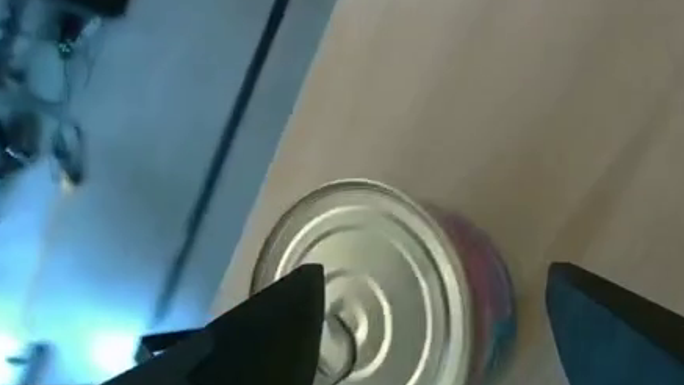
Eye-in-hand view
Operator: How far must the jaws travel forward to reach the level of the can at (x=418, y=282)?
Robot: 3.0 centimetres.
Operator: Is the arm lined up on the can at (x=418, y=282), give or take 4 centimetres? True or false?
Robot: True.
